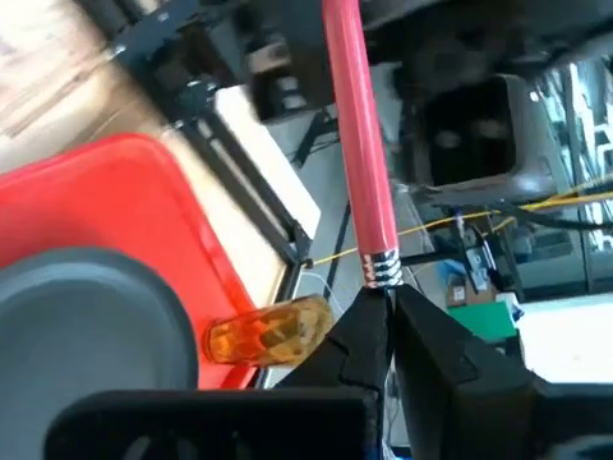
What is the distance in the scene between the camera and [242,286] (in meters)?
0.609

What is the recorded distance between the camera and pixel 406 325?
0.082 meters

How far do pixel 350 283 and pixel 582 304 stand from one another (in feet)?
9.727

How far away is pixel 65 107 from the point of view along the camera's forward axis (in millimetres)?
463

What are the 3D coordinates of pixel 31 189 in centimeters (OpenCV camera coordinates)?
(-25.3, -3.7, 41.1)

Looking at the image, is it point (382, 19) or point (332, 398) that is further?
point (382, 19)

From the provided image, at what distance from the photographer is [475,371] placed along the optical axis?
0.061m

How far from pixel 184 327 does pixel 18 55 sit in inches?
12.55

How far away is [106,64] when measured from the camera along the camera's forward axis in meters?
0.516

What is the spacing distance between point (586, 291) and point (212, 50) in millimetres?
5014

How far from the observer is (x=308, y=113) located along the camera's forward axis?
18.9 centimetres

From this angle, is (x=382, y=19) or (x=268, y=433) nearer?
(x=268, y=433)

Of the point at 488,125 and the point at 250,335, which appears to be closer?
the point at 488,125

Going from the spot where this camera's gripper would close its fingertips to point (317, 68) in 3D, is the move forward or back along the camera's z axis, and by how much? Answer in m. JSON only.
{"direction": "forward", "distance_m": 0.058}

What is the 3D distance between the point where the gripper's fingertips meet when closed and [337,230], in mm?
2928

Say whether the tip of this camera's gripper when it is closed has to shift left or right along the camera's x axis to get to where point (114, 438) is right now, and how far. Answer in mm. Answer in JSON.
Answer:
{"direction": "left", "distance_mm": 39}

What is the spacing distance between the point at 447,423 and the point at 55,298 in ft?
1.370

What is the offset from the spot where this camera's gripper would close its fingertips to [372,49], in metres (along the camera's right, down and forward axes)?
(0.005, -0.092, 0.060)

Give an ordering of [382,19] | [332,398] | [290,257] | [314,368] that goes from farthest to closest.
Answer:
[290,257], [382,19], [314,368], [332,398]

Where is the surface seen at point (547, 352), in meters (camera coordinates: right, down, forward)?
(2.673, 1.356, 4.336)

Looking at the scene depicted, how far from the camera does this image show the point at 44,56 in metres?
0.453

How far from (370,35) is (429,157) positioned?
2.19 inches

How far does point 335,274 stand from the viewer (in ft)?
9.524

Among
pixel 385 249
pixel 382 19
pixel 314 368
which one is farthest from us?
pixel 382 19

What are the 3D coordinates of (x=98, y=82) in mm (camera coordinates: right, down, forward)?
(-237, -170, 503)

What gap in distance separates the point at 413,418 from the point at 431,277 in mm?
4918

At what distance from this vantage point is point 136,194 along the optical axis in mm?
513
